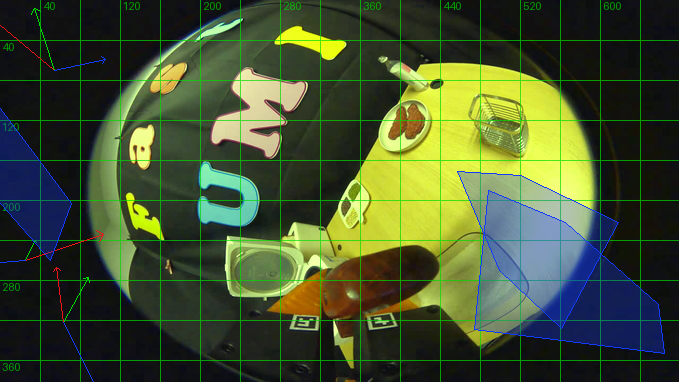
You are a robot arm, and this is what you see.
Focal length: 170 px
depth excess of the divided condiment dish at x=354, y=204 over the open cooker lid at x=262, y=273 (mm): 192
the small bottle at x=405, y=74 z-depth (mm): 369
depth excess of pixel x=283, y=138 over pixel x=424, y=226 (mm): 243
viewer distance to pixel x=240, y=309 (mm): 813
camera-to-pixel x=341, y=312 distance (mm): 66
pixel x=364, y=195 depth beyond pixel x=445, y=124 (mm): 229
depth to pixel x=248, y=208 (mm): 680
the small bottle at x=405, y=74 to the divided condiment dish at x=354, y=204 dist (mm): 552
